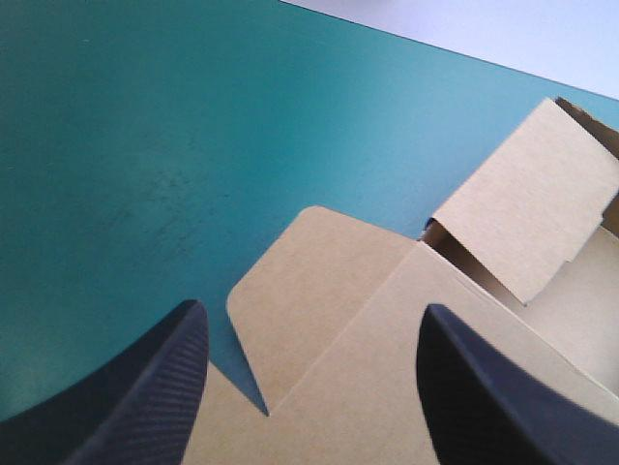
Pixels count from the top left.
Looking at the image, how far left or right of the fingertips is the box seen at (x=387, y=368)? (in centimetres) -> About 5.7 cm right, I think.
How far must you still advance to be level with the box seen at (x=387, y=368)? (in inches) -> 7.4 in or so.
